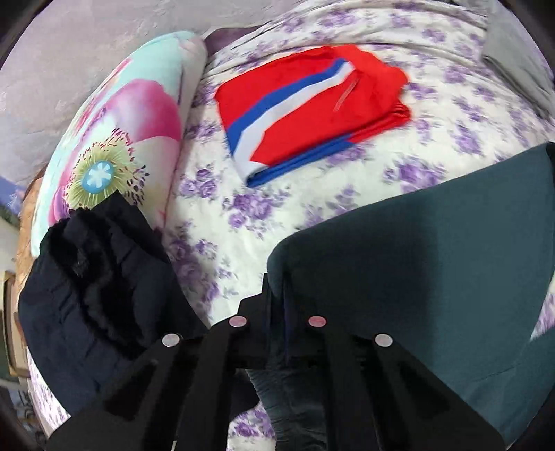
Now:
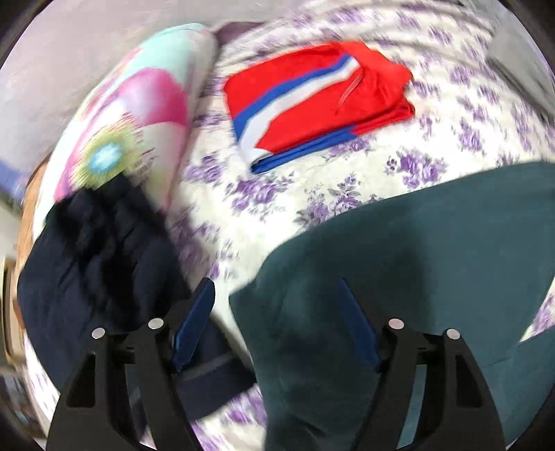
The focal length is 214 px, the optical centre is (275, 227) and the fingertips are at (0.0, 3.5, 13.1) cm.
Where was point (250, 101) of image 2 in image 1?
[243, 110]
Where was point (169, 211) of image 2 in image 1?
[166, 229]
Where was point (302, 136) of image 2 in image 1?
[298, 146]
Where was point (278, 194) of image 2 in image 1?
[275, 209]
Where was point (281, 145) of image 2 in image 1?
[277, 156]
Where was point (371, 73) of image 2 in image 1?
[366, 77]
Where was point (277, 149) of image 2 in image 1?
[272, 161]
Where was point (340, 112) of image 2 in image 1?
[336, 119]
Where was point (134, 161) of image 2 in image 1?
[127, 179]
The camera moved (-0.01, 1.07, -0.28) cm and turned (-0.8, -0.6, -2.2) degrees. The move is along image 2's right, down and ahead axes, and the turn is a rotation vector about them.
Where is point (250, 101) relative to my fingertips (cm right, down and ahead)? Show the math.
In image 1: (243, 110)
Lens distortion: too large to triangulate
Depth by eye ≈ 23.7 cm
Right of the camera ≈ -3.2 cm
Down from the camera ≈ -16.0 cm
From the fingertips = (right, down, depth) - fingertips = (-3.2, -16.0, 23.7) - (0.0, 3.5, 13.1) = (-3.2, -19.5, 10.6) cm
Between the fingers? no
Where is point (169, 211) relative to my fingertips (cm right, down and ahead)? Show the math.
In image 1: (166, 229)
Lens distortion: small
Without the rotation = (166, 229) rotated by (0.8, 0.6, 2.2) degrees = (169, 222)
Disparity in y = 222 - 211 = 11 px
Pixels from centre = 222 - 227 = -5 px
Depth = (focal length * move down - pixels from centre * move ahead) / disparity = (214 * 1.07 - (-5) * (-0.28)) / 11 = (228.98 - 1.4) / 11 = 227.58 / 11 = 20.7 cm
Right of the camera ≈ -11.2 cm
Down from the camera ≈ -1.7 cm
From the fingertips = (right, down, depth) - fingertips = (-11.2, -1.7, 20.7) - (0.0, 3.5, 13.1) = (-11.2, -5.2, 7.6) cm
Between the fingers? no
